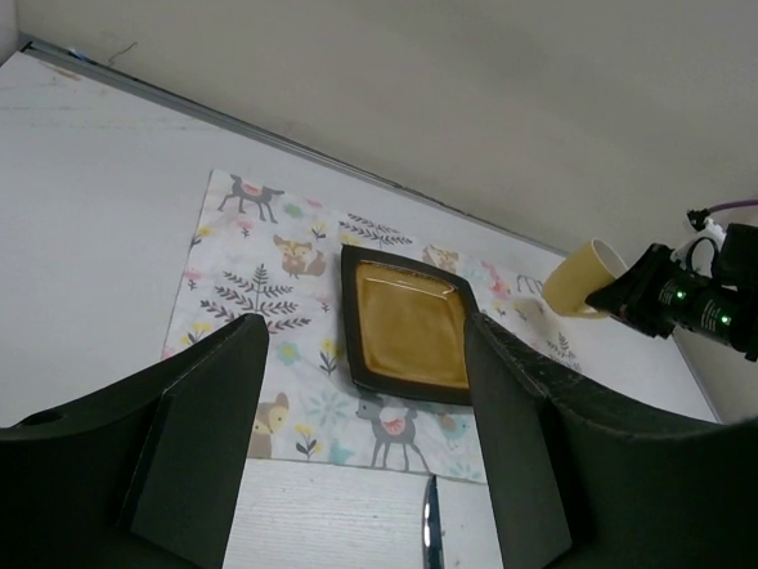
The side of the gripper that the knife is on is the right.
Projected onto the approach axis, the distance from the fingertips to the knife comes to 0.025 m.
